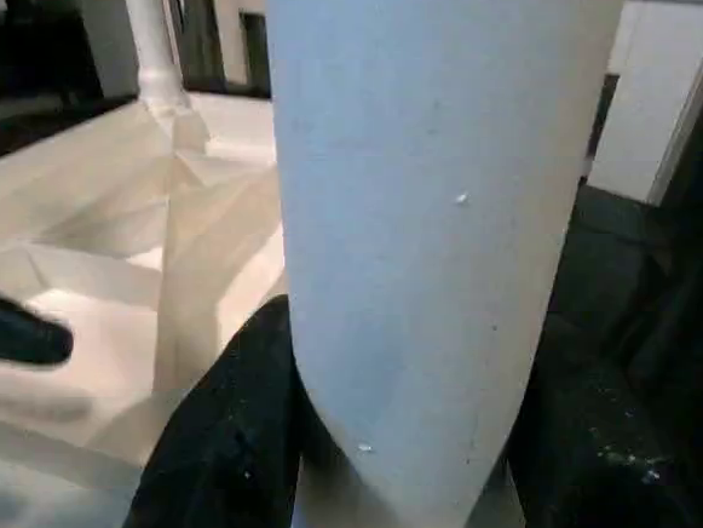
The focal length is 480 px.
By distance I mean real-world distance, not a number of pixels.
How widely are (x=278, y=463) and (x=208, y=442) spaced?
0.50 inches

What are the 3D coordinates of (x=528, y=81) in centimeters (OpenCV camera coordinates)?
(1.9, -1.9, 5.0)

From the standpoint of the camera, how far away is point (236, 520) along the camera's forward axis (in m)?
0.063

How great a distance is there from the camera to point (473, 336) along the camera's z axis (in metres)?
0.063

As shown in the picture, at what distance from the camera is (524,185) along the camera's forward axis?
0.183ft

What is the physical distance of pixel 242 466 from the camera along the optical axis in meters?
0.064

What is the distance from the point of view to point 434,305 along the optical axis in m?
0.060

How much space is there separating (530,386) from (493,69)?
52mm

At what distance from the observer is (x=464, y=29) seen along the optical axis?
0.047 meters

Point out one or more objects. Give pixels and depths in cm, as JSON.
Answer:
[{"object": "leg", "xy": [437, 223], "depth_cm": 5.6}]

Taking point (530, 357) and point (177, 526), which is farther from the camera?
point (530, 357)

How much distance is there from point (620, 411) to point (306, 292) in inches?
1.89

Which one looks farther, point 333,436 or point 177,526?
point 333,436

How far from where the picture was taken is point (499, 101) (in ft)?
0.165

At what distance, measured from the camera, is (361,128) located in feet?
0.175

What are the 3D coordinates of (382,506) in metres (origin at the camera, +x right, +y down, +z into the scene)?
(0.005, 0.040, 0.077)

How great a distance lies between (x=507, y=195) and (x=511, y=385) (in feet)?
0.104
